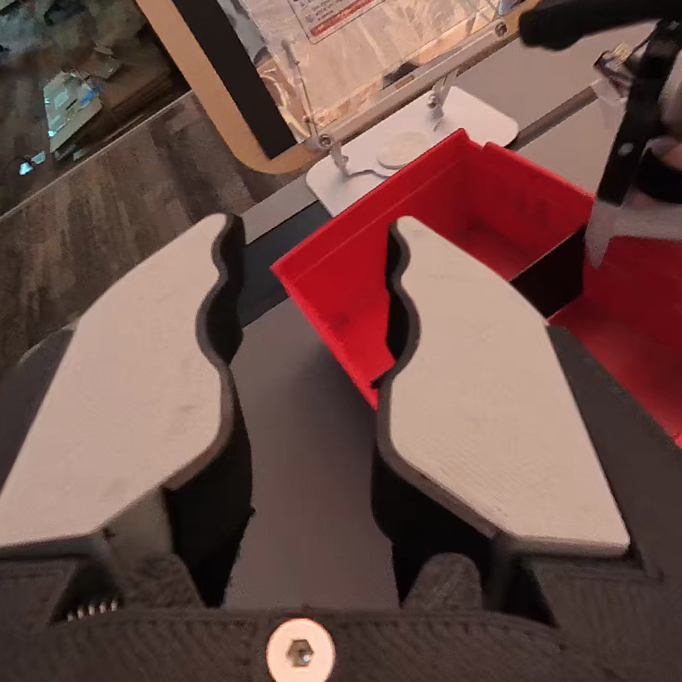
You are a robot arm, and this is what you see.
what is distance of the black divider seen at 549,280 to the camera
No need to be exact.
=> 0.44 m
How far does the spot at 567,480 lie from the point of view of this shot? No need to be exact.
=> 0.07 m
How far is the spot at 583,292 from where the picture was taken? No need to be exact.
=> 0.47 m
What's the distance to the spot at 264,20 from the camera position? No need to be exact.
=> 0.45 m
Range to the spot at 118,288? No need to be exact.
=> 0.10 m
